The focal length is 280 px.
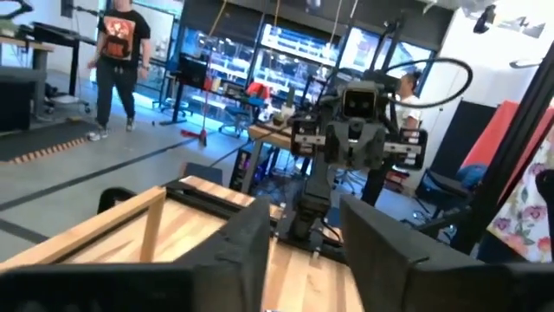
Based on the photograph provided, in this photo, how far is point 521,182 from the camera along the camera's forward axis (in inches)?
121.10

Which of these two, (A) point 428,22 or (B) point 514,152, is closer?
(B) point 514,152

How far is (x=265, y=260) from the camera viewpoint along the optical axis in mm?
89

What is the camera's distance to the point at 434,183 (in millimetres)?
3380

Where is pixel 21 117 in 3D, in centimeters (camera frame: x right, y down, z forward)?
(-266.5, -42.3, 285.6)

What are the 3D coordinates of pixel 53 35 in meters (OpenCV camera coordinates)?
(-2.800, -1.514, 3.424)

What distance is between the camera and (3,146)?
8.169ft

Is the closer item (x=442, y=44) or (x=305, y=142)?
(x=305, y=142)

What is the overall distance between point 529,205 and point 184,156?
394.0cm

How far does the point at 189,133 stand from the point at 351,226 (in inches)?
190.44

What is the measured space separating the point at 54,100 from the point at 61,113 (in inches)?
6.74

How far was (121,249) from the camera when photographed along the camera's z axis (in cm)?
53.1

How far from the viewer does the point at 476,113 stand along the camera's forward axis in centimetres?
461.9

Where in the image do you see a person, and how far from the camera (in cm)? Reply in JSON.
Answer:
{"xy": [117, 52], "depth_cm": 329.9}

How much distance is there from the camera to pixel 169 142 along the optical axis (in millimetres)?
3928

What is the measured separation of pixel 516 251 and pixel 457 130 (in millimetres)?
2503

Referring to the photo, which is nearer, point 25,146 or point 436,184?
point 25,146

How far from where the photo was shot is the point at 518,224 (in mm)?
2951
